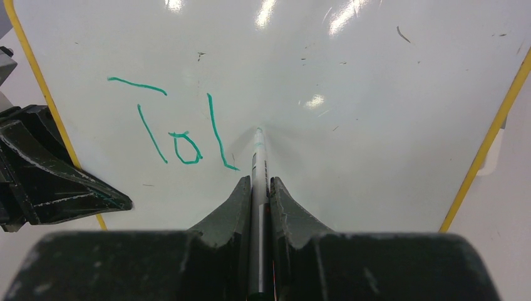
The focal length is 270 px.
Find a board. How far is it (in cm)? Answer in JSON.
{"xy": [369, 81], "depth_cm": 19.0}
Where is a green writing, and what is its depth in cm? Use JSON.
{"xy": [174, 135], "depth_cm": 23.1}
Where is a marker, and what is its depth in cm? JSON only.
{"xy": [258, 233], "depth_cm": 10.2}
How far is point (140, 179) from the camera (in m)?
0.262
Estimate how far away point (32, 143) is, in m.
0.235
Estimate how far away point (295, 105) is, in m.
0.206
